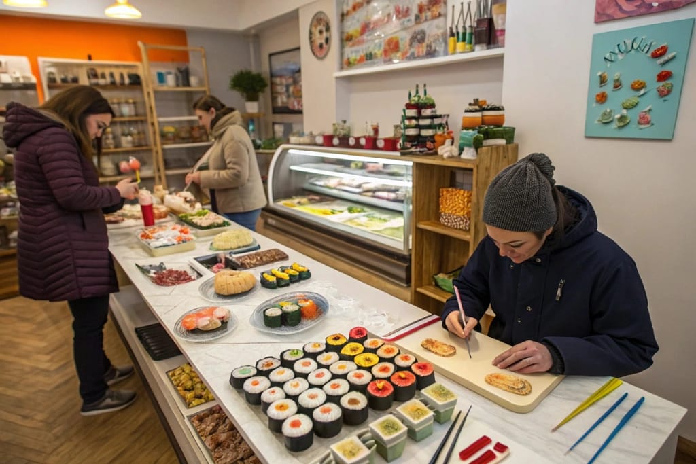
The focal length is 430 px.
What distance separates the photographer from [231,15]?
6285 millimetres

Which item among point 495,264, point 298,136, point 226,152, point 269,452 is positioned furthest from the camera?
point 298,136

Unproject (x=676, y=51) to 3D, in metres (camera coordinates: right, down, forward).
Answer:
(1.57, -0.87, 2.07)

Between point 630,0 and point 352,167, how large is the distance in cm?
226

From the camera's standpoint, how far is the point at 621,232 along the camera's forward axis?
2.45m

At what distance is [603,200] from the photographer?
2482 mm

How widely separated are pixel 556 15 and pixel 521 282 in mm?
1773

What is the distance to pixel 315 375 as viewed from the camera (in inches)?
54.2

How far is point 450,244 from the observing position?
3369 millimetres

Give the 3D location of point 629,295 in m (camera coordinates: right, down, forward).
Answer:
(0.92, 0.21, 1.41)

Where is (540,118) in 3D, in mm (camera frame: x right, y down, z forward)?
(1192, -702, 2674)

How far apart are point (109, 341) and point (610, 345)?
12.1ft

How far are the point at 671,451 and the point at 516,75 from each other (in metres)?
2.22

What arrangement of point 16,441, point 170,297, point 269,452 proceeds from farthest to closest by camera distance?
point 16,441 > point 170,297 > point 269,452

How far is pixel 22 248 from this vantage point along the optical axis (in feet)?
7.87

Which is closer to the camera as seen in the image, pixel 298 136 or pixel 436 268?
pixel 436 268

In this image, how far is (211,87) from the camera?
6.76 meters

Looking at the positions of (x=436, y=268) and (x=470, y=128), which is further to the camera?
(x=436, y=268)

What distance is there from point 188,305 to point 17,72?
4.73 meters

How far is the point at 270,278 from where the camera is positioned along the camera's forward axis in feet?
7.34

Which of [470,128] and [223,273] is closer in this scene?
[223,273]

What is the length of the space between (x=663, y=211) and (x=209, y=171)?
3.32 m

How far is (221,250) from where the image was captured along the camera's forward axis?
2857 mm
